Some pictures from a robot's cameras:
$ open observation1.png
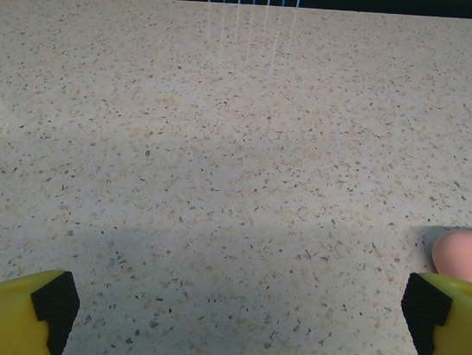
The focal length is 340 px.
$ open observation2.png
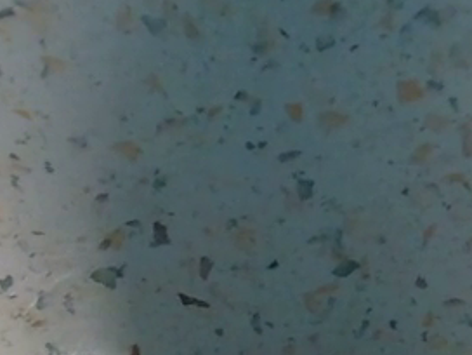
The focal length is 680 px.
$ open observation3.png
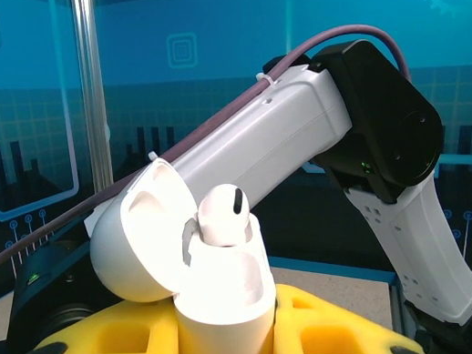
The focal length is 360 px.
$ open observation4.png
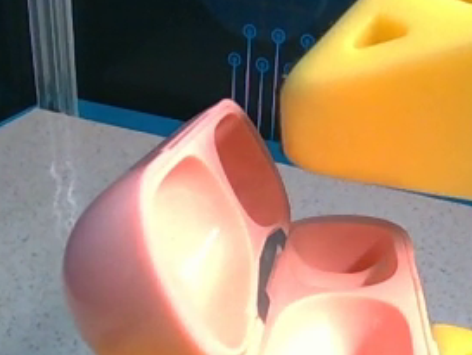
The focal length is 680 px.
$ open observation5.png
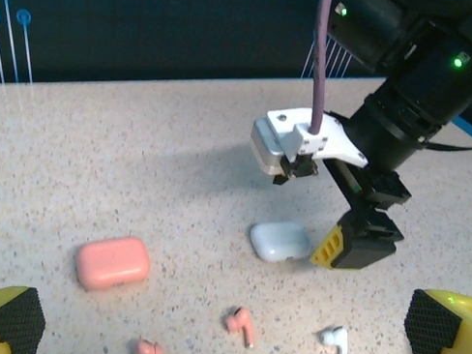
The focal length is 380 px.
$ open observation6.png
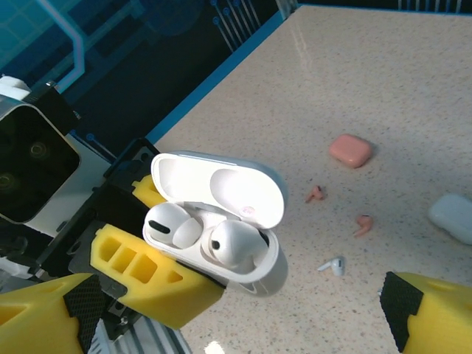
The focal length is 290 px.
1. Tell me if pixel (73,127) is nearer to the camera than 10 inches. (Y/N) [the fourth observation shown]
N.
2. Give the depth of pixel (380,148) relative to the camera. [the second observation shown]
3.2 inches.
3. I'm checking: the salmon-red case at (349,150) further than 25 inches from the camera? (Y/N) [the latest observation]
N.
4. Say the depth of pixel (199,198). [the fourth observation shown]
3.1 inches.
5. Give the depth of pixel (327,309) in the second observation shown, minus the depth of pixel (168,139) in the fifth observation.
-16.0 inches.
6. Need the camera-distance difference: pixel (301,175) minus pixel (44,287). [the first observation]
5.7 inches.
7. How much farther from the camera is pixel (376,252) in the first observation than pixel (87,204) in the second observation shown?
4.0 inches.
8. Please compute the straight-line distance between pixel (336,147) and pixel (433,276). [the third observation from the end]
21.4 inches.
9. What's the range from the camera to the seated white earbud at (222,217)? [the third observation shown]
3.5 inches.
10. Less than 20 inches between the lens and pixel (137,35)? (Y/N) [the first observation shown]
Y.
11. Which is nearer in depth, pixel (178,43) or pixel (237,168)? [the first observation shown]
Pixel (237,168).
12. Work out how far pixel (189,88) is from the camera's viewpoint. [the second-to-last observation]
24.1 inches.
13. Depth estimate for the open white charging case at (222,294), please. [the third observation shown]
2.8 inches.
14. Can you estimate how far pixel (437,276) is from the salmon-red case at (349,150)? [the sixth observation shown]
7.7 inches.
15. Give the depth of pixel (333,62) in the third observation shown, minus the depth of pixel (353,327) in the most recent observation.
-3.9 inches.
